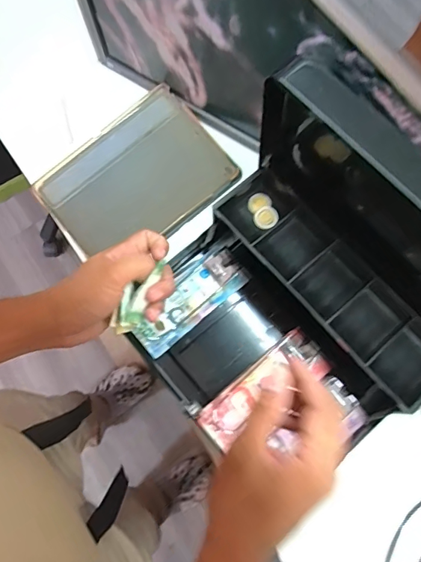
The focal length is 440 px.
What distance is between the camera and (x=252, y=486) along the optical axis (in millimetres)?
291

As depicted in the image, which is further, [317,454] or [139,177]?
[139,177]

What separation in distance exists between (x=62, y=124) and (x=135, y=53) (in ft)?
0.58

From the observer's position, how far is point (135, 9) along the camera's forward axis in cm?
52.8

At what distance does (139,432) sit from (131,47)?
100.2 centimetres

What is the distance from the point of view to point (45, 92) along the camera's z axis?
65.8 centimetres

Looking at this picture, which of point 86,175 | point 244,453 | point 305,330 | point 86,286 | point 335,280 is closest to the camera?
point 244,453

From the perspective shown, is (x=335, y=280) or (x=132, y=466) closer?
(x=335, y=280)

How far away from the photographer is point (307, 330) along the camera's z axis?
552 mm

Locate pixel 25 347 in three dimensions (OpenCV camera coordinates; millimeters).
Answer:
(-163, 58, 391)

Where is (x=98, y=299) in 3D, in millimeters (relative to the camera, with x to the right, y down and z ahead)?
(-97, 16, 386)

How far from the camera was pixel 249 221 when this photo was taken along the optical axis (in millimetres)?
515

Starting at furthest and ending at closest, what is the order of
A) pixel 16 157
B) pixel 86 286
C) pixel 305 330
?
1. pixel 16 157
2. pixel 305 330
3. pixel 86 286

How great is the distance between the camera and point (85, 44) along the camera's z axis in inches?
25.08

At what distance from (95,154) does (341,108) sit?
0.40m

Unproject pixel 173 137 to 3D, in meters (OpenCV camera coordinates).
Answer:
(-0.053, -0.205, 0.634)

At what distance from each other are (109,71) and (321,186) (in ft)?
1.29

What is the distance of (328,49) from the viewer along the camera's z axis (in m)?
0.41

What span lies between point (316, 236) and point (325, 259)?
0.105 ft

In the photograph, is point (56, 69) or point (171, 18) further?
point (56, 69)

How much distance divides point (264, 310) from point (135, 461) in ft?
2.79

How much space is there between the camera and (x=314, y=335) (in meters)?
0.54

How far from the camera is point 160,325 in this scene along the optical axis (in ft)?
1.87
